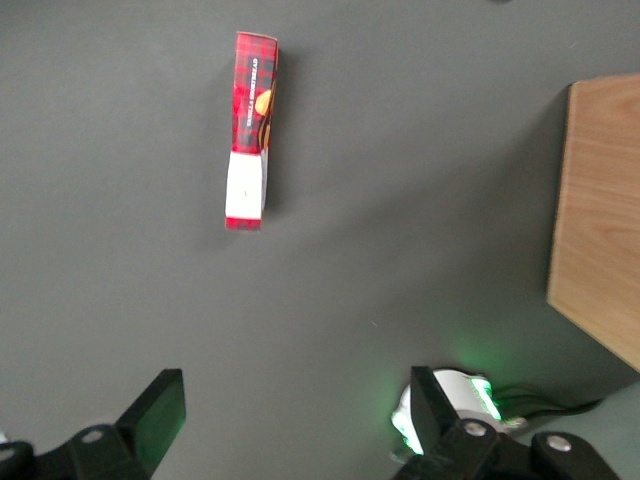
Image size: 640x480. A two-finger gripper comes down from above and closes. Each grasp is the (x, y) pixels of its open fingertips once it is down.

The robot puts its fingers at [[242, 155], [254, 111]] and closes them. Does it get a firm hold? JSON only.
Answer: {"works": false, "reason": "too_narrow"}

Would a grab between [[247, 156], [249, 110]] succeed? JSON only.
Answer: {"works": false, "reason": "too_narrow"}

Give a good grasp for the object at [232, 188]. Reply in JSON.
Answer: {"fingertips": [[224, 134], [271, 140]]}

